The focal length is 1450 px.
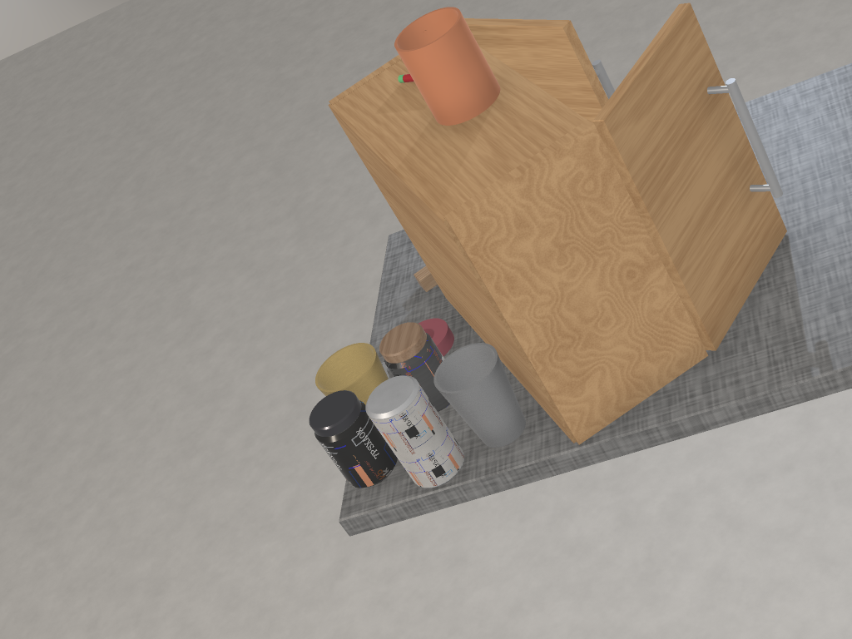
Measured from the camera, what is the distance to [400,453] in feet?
5.271

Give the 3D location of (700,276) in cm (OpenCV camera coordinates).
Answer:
(29.3, -4.6, 155.1)

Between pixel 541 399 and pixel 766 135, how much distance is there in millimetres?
508

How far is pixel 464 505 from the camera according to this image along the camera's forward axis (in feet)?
9.477

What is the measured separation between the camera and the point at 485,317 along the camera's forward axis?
5.273 feet

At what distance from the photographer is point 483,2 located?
468.8cm

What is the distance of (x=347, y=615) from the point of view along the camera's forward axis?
2.809 metres

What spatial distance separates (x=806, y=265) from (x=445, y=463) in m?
0.461

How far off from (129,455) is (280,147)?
4.367ft

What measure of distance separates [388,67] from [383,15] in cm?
333.9

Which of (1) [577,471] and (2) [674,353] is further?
(1) [577,471]

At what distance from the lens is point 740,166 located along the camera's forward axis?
62.98 inches

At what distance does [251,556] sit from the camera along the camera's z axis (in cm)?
308.8

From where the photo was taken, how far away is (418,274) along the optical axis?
1949 millimetres

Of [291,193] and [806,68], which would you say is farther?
[291,193]

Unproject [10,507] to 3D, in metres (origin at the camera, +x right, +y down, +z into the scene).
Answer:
(-1.061, 0.481, 3.706)

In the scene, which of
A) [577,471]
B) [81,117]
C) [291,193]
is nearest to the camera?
[577,471]
